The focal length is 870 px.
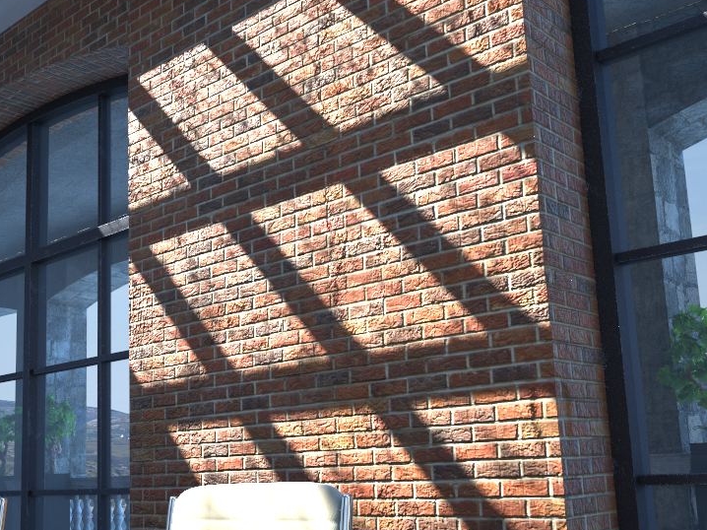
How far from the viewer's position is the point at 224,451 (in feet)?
13.0

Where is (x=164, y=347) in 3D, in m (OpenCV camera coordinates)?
(-0.95, 0.42, 4.37)

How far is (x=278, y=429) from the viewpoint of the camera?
149 inches

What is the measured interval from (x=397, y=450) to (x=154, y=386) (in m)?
1.58

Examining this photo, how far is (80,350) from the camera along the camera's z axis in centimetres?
572

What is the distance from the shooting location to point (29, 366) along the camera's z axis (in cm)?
599

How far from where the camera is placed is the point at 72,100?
6034mm

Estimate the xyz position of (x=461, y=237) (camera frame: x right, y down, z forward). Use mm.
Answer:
(404, -100, 3308)

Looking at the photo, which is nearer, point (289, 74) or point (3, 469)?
point (289, 74)

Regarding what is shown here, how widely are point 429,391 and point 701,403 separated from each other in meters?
0.96

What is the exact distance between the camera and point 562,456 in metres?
2.92

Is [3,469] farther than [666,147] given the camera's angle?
Yes

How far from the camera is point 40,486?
5.81 metres

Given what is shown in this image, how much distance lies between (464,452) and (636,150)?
1.34m

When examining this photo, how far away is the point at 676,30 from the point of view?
11.0 ft

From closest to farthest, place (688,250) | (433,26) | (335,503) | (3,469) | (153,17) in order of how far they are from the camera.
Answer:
(335,503), (688,250), (433,26), (153,17), (3,469)

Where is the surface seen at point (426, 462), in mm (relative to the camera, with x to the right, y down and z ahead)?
(276, 743, 3257)

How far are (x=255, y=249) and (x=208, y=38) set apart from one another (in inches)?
47.2

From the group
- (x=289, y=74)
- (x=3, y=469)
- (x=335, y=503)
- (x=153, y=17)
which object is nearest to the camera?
(x=335, y=503)

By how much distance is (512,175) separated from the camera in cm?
320

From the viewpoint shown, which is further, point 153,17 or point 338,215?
point 153,17

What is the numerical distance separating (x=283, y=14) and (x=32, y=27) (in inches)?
96.5

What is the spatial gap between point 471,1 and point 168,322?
212 centimetres
